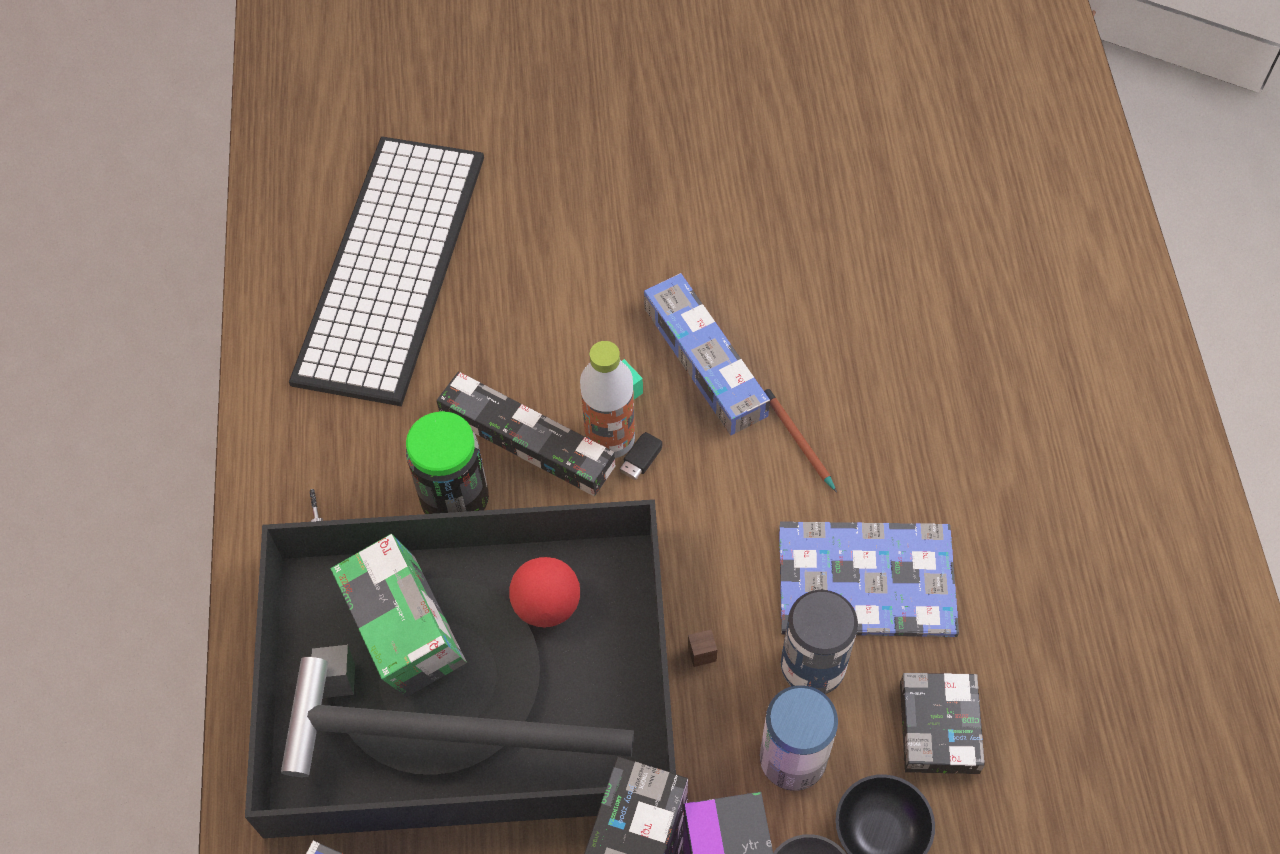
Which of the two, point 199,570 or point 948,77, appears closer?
point 948,77

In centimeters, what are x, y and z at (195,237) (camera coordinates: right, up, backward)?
(-82.9, 35.3, -292.3)

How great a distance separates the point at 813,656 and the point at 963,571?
0.803 feet

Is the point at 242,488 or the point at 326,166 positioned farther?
the point at 326,166

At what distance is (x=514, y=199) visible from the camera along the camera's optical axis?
6.184 ft

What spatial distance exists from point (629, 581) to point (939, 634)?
12.68 inches

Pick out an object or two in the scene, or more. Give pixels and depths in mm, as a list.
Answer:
- can (818, 640): 1473 mm

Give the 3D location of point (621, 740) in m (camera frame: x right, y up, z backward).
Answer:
(-0.017, -0.295, -1.474)

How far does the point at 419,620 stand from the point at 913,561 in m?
0.514

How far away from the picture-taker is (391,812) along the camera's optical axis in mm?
1464

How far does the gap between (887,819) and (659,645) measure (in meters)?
0.277

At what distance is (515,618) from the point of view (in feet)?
5.249

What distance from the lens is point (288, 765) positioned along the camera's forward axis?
1470mm

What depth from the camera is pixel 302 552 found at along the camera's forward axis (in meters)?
1.644

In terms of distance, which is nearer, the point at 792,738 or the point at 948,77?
the point at 792,738

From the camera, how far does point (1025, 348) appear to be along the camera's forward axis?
1.770 m

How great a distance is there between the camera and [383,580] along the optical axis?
5.029 feet

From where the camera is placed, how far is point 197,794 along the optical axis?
7.893 feet
